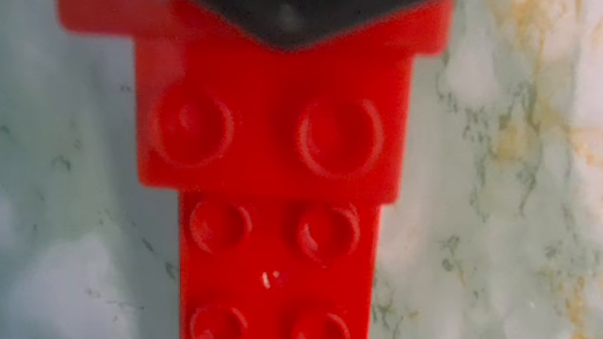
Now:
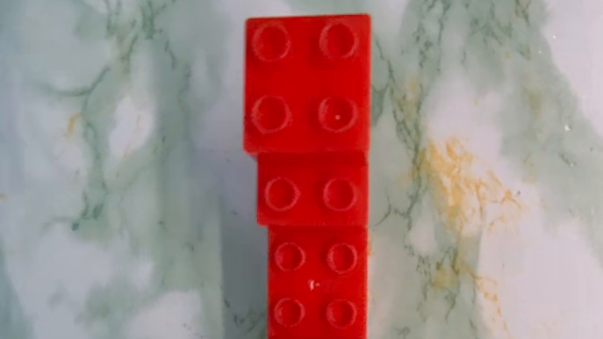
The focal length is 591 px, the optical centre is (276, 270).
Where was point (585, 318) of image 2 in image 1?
out of view
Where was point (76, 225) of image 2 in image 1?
out of view
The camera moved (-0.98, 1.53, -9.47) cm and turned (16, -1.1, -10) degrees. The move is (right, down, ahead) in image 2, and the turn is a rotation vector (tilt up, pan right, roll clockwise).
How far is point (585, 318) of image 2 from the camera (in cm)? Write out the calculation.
In image 1: out of view, so can't triangulate
Estimated depth ≈ 21.1 cm
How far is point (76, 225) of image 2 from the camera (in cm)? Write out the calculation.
In image 1: out of view, so can't triangulate
Estimated depth ≈ 23.2 cm
